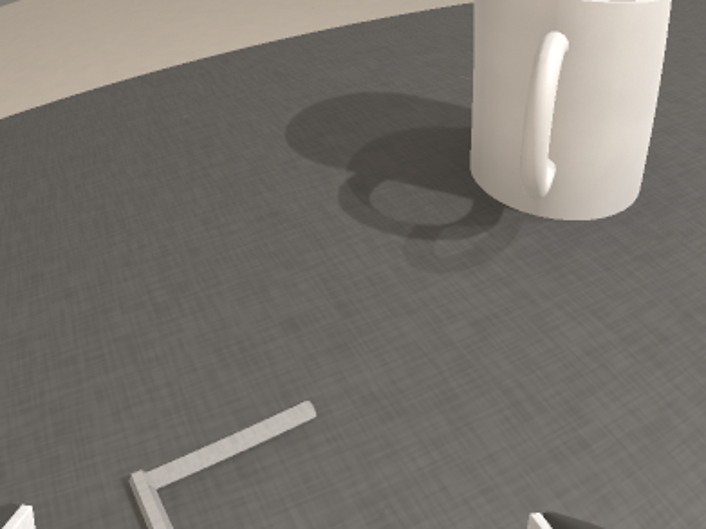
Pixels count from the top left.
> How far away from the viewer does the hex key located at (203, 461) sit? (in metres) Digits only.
0.178
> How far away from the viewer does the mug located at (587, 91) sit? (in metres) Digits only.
0.233
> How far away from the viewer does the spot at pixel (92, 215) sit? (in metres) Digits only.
0.293
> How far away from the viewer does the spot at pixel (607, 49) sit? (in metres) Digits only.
0.222
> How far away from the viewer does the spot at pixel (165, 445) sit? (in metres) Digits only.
0.188
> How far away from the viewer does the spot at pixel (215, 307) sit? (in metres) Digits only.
0.238
